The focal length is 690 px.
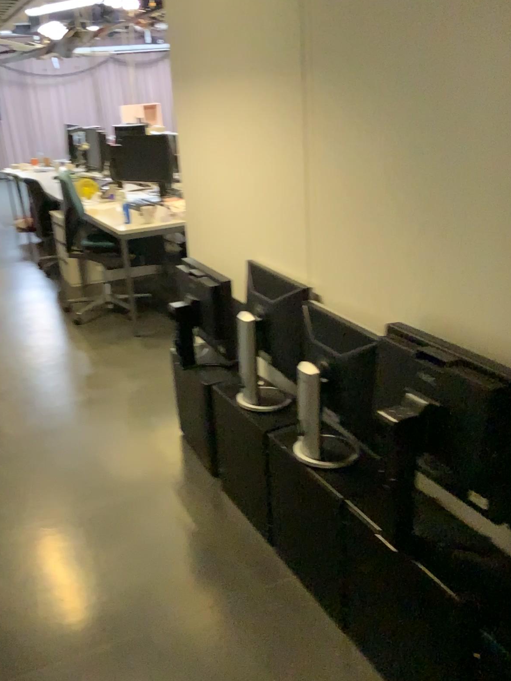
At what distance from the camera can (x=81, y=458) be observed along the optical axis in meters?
3.12

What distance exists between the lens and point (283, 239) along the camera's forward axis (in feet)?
7.54

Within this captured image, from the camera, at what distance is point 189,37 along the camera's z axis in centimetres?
265

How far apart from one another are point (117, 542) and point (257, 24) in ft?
5.99

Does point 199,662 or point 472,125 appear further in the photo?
point 199,662

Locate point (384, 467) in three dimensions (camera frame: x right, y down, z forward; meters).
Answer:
(0.30, 0.30, 1.61)

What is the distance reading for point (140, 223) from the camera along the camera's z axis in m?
4.86

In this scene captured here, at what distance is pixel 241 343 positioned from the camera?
2.38 metres

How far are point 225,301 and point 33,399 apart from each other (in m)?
1.68

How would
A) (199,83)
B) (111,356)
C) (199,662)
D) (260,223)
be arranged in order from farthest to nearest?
(111,356) → (199,83) → (260,223) → (199,662)

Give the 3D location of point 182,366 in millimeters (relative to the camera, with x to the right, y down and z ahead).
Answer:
(-308, 111, 2930)

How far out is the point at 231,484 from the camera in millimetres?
2627

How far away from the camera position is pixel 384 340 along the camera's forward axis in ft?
5.75

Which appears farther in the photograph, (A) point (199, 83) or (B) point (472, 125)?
(A) point (199, 83)

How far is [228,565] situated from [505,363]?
1.29 meters

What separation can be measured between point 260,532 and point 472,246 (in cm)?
138

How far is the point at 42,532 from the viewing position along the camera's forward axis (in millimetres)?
2584

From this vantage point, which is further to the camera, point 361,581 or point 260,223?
point 260,223

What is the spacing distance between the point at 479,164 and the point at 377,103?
383mm

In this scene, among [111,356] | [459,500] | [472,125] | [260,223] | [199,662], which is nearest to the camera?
[472,125]

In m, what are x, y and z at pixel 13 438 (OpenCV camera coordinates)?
(-1.18, 0.48, 3.34)

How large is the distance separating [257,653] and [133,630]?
15.3 inches

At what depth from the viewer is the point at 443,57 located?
150 cm
